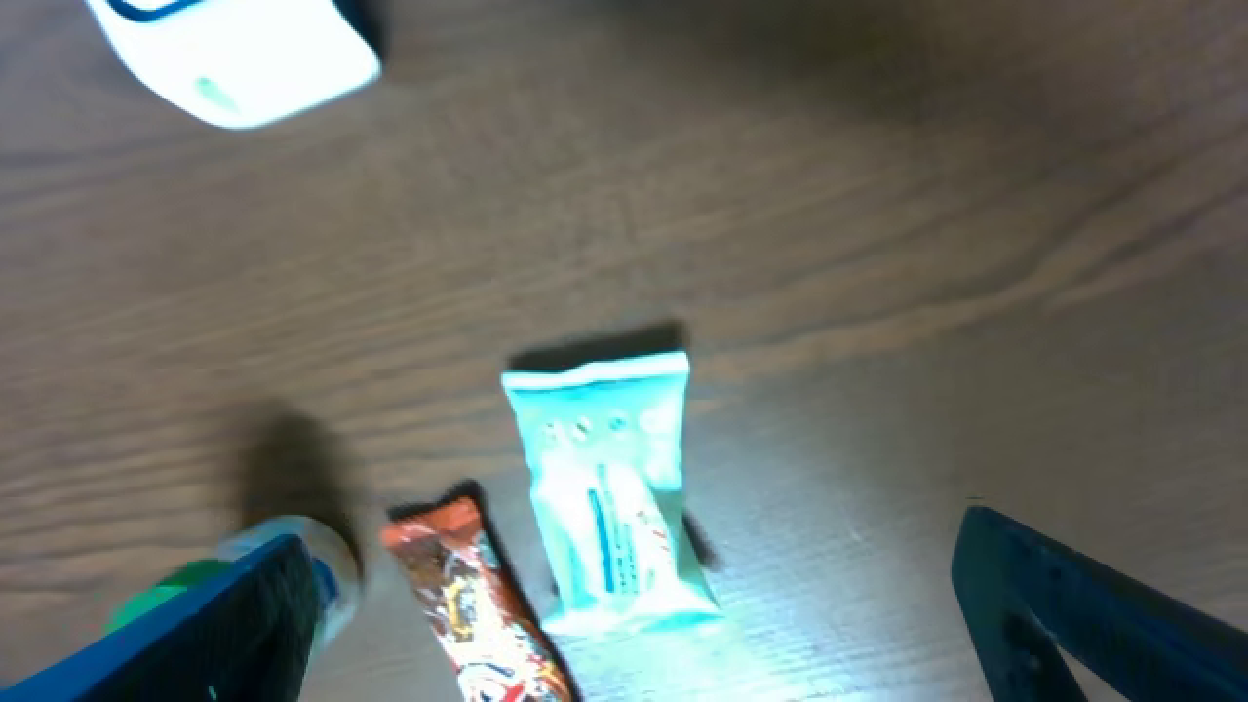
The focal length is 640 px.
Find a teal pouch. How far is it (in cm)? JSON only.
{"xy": [599, 412], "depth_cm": 28.1}
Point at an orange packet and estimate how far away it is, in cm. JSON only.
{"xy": [496, 644], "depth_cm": 29.8}
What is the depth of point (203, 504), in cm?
32.5
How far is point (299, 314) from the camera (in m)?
0.314
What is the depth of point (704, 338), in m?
0.299
